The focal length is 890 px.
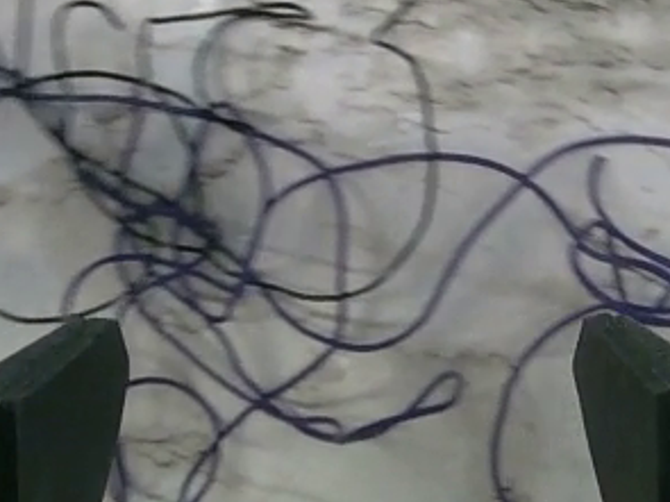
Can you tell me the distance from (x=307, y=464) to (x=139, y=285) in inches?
2.73

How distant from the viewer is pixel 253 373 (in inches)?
9.82

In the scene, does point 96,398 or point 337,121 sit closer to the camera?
point 96,398

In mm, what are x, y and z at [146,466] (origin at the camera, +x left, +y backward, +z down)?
(54, -263, 62)

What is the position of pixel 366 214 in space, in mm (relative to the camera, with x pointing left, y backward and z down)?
(-9, -235, -10)

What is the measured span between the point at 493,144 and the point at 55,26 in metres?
0.131

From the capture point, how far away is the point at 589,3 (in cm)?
21.1

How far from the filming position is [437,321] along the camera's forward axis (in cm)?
23.1

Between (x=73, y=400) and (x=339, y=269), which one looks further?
(x=339, y=269)

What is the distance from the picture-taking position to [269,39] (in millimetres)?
238

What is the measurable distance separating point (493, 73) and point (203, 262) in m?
0.095

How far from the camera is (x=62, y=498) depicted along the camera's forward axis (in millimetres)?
122

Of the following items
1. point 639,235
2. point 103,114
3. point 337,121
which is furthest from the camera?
point 103,114

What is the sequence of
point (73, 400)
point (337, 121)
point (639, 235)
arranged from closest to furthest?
point (73, 400) → point (639, 235) → point (337, 121)

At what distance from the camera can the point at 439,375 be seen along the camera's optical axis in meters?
0.233

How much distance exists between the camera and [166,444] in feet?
0.854

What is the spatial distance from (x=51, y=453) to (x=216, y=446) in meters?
0.140

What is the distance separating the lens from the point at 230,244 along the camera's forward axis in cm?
24.8

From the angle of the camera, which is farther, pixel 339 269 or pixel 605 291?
pixel 339 269

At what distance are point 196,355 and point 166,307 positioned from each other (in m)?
0.016

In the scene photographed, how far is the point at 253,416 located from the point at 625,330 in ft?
0.463

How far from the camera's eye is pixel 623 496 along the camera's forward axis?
0.125 metres

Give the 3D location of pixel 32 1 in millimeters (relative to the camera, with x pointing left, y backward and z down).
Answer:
(87, -259, -72)
